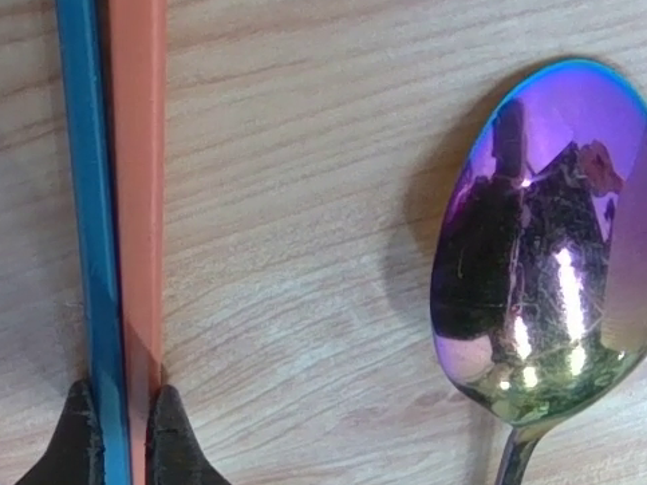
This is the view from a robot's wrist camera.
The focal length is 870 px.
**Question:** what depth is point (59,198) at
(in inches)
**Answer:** 4.7in

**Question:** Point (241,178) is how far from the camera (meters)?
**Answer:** 0.122m

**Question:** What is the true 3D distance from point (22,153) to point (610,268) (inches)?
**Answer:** 3.2in

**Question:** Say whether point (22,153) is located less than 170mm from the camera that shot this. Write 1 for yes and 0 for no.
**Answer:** 1

